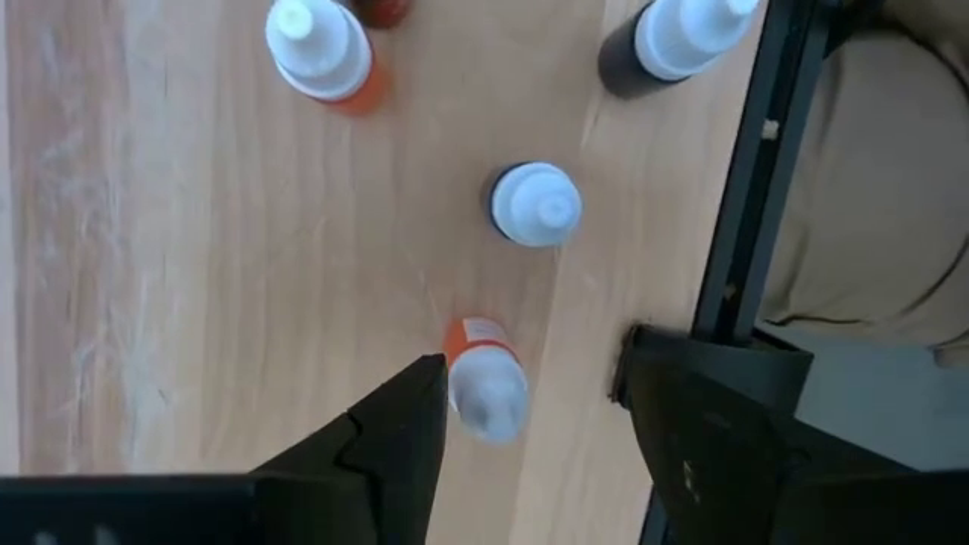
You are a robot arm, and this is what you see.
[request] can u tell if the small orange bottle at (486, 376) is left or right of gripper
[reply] Left
